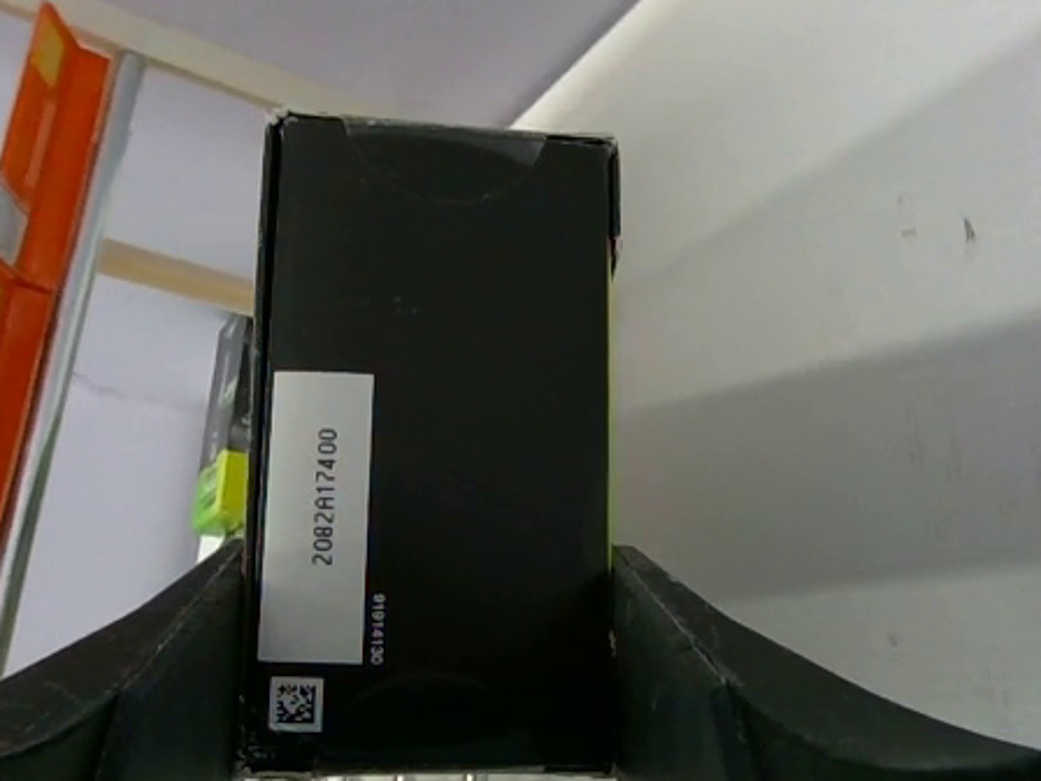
Prompt: How far does the black-and-lime box at (426,626) lie from the point of view of this shot in centimetres? Round it.
Response: Around 12 cm.

Prompt: Tell me if the black-and-lime box at (426,626) would slide into a 10 cm opening without touching the sides. (Y/N)
Response: Y.

Prompt: How much length does the black-and-lime box at (426,626) have in centimetres? Round it.
Response: Around 9 cm.

